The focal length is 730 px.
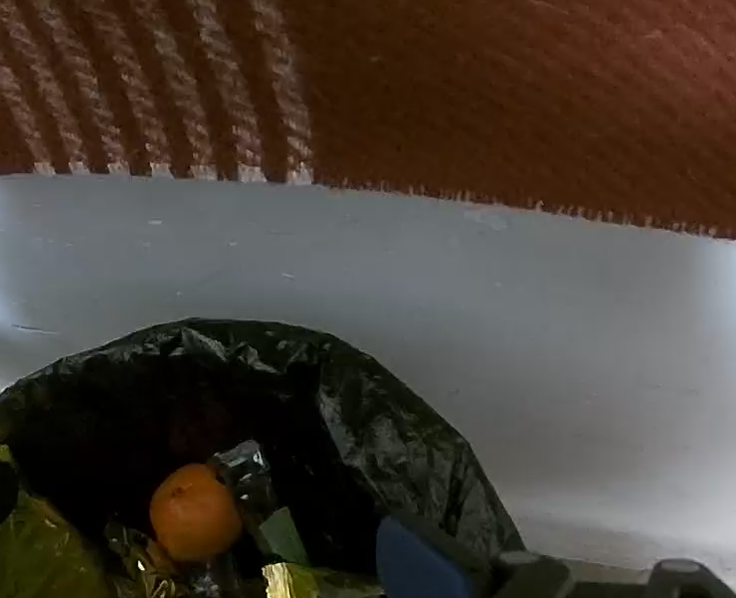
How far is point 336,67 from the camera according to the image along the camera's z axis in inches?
5.58

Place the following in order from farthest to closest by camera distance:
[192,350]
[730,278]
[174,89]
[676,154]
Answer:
[192,350]
[730,278]
[174,89]
[676,154]

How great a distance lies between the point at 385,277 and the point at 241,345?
59mm

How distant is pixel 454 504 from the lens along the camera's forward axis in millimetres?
236

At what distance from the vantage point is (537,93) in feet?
0.437

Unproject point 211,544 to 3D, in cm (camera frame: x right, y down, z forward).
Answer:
(-7.3, 11.9, 34.0)

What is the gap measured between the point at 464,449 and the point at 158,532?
178mm

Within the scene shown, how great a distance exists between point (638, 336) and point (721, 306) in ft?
0.124

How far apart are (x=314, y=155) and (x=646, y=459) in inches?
10.07

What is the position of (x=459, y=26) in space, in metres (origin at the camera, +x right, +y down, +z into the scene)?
(0.018, -0.048, 0.127)

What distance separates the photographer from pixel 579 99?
13.2 centimetres

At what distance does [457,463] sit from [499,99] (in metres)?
0.138

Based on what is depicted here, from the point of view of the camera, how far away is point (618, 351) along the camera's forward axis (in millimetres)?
276

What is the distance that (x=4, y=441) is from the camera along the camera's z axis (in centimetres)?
30.1

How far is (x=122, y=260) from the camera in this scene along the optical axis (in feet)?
1.051

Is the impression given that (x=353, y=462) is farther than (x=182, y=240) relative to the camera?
No

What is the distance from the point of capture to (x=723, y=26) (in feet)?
0.357

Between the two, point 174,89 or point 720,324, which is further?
point 720,324

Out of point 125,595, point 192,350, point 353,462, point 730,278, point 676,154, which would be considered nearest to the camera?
point 676,154

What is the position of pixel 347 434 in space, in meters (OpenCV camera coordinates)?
(-0.006, 0.046, 0.252)

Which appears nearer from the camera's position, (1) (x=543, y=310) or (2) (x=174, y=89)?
(2) (x=174, y=89)

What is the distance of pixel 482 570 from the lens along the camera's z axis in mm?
96

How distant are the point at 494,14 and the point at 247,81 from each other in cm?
5.6
